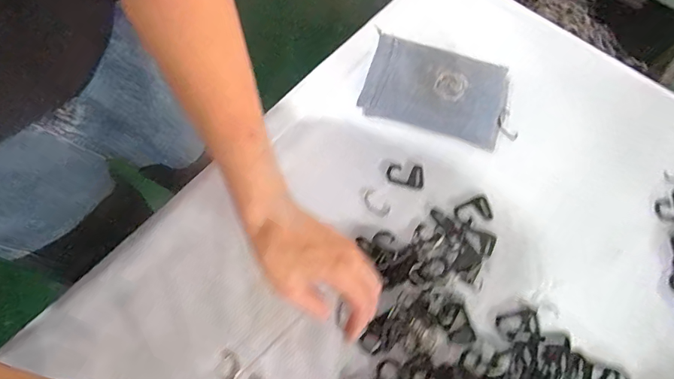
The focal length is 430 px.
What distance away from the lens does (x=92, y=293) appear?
441 mm

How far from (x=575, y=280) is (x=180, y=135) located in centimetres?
44.9

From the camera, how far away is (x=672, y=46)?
760 millimetres

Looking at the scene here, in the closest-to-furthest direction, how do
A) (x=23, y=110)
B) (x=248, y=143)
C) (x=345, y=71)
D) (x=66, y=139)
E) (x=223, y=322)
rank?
(x=248, y=143)
(x=23, y=110)
(x=66, y=139)
(x=223, y=322)
(x=345, y=71)

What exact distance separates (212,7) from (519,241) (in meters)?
0.38

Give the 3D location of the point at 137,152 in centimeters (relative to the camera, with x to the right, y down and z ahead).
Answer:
(-22.0, -4.1, 47.4)

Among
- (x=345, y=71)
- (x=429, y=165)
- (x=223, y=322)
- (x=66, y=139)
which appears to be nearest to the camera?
(x=66, y=139)

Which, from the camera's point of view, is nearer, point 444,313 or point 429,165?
point 444,313

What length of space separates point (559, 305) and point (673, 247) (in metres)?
0.15

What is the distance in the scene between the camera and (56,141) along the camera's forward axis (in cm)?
38.6

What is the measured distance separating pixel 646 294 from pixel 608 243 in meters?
0.06

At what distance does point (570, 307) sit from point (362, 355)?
0.22 m

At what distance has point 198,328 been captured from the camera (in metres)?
0.43

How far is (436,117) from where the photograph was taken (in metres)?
0.51

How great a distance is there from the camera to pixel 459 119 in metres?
0.50

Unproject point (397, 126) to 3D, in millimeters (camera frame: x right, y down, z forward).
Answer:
(74, -77, 526)

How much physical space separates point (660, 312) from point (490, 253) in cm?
17.6

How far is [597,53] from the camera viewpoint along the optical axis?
0.58 meters

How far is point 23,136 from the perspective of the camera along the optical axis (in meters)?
0.35

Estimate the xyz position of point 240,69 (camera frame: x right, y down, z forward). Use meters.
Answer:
(-0.066, -0.082, 0.294)

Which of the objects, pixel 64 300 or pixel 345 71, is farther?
pixel 345 71

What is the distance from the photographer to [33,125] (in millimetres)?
350

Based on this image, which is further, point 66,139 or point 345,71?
point 345,71
